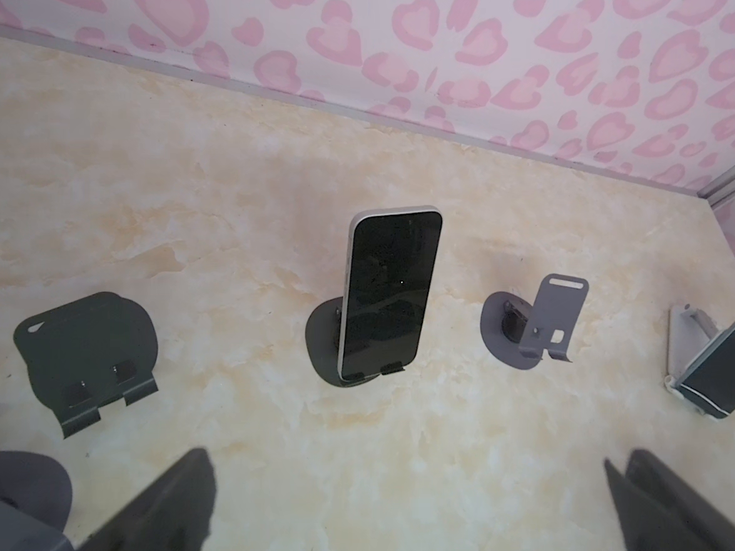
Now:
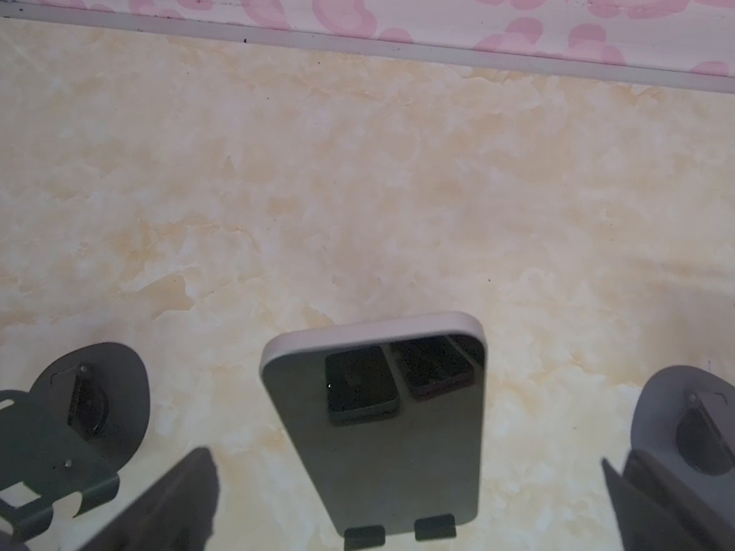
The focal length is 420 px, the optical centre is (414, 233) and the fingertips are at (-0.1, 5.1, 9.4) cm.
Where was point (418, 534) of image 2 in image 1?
[382, 373]
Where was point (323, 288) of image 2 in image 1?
[287, 254]
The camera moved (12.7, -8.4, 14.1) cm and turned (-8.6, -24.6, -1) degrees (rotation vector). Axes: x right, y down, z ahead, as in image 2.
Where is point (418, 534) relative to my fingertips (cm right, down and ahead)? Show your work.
Match in image 1: (382, 373)
Lens distortion: small
With the camera's turn undone = (382, 373) rotated by (8.6, 24.6, 1) degrees = (565, 312)
Parallax in y = 312 - 534 = -222 px
Pixels from centre = 312 - 233 = 79 px
Depth = (focal length * move down - pixels from centre * move ahead) / parallax = (420 * (-8.4) - 79 * 14.1) / (-222) = (-3528 - 1113.9) / (-222) = -4641.9 / (-222) = 20.9 cm
Right of the camera ~ 0.2 cm
Down from the camera ~ 14.0 cm
From the fingertips = (right, down, depth) - fingertips = (0.2, 14.0, 20.9) - (-0.1, 5.1, 9.4) = (0.3, 8.9, 11.5) cm
Would closing now pinch that exact spot? no
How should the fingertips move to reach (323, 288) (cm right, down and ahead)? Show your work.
Match in image 1: (287, 254)
Lens distortion: small
With the camera's turn undone = (287, 254) rotated by (8.6, 24.6, 1) degrees = (472, 190)
Parallax in x = 472 - 323 = 149 px
Pixels from centre = 472 - 414 = 58 px
Depth = (focal length * move right - pixels from centre * move ahead) / parallax = (420 * 12.7 - 58 * 14.1) / 149 = (5334 - 817.8) / 149 = 4516.2 / 149 = 30.3 cm
Right of the camera ~ -6.5 cm
Down from the camera ~ 3.7 cm
From the fingertips = (right, down, depth) - fingertips = (-6.5, 3.7, 30.3) - (-0.1, 5.1, 9.4) = (-6.4, -1.4, 20.9) cm
Would closing now pinch that exact spot? no
